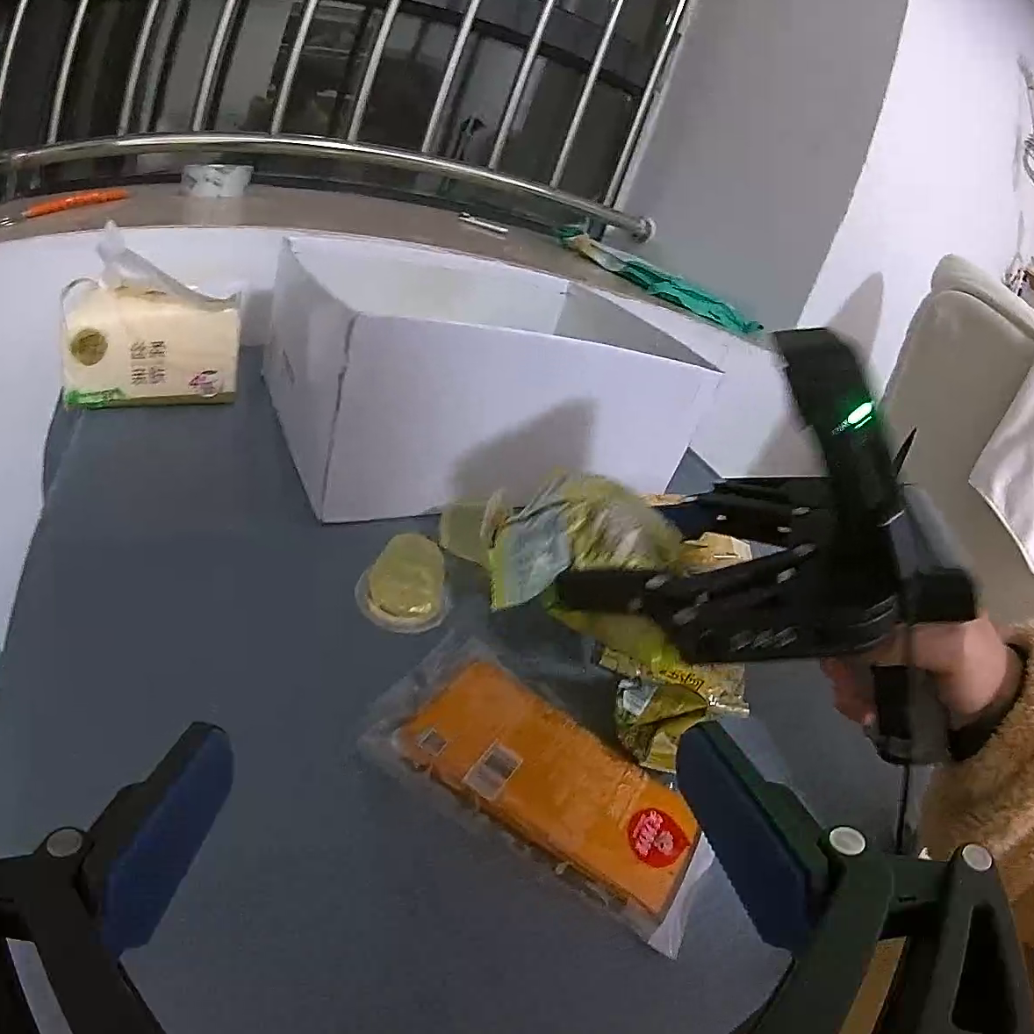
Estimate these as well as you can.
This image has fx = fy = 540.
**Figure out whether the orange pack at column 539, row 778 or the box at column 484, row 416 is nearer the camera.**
orange pack

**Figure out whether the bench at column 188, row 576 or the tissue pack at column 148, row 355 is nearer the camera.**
bench

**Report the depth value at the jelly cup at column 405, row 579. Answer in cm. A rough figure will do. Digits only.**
27

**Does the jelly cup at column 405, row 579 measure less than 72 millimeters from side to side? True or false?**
True.

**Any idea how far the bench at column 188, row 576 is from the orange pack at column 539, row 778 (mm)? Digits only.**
180

